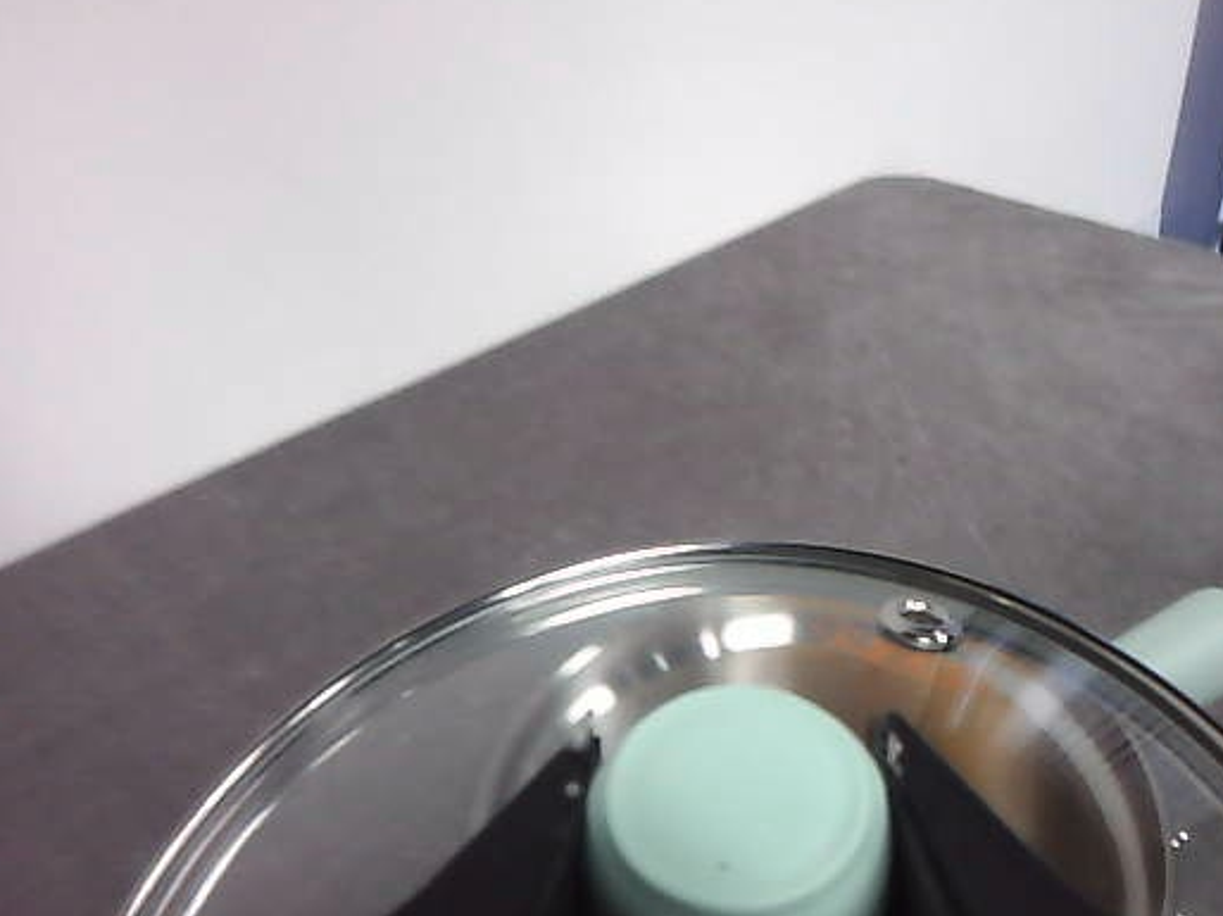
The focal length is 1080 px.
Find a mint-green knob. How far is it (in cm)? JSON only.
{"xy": [738, 822], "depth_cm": 9.9}
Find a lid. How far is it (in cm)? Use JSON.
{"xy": [1088, 755], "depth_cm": 16.1}
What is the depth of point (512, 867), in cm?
8.9
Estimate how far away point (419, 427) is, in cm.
65.0
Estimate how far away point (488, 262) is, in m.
0.707
